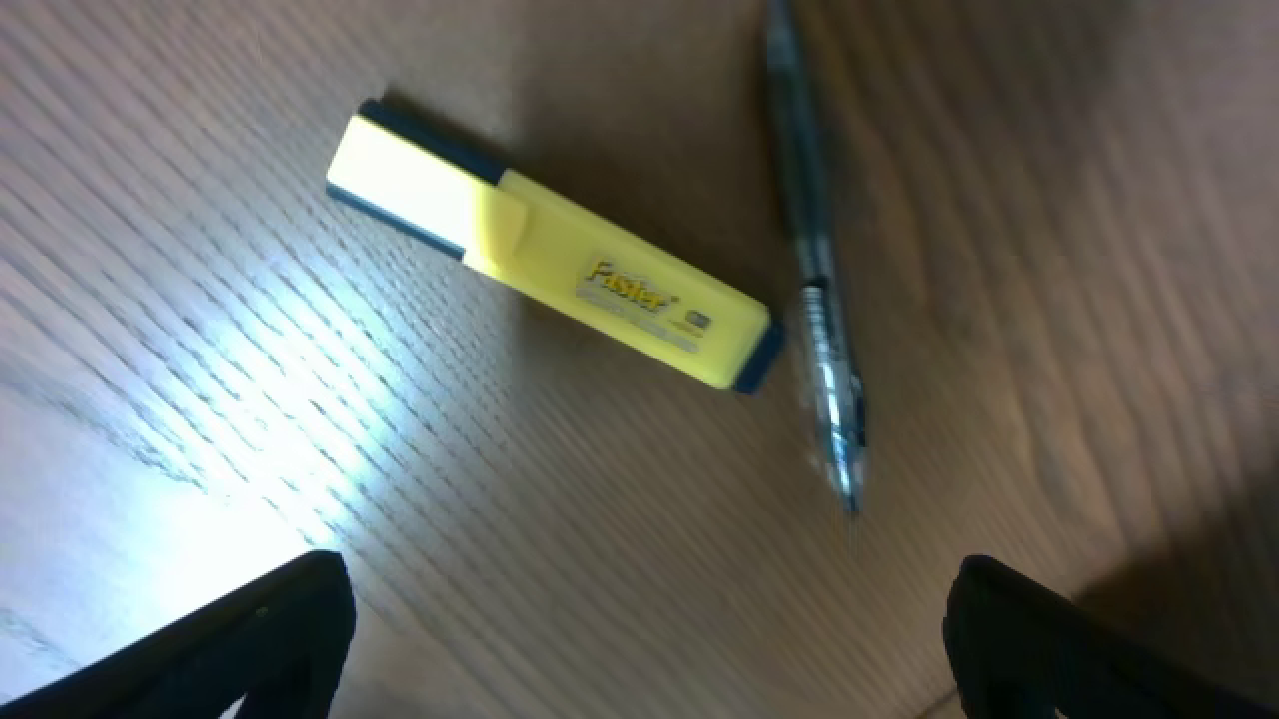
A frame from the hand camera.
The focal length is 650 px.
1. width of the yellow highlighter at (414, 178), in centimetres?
Looks like 2.4 centimetres.
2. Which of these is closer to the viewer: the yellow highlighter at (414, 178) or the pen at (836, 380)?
The nearer one is the yellow highlighter.
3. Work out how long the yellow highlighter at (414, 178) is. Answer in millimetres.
115 millimetres, roughly.
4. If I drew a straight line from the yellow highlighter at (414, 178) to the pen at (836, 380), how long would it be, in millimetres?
It's about 122 millimetres.
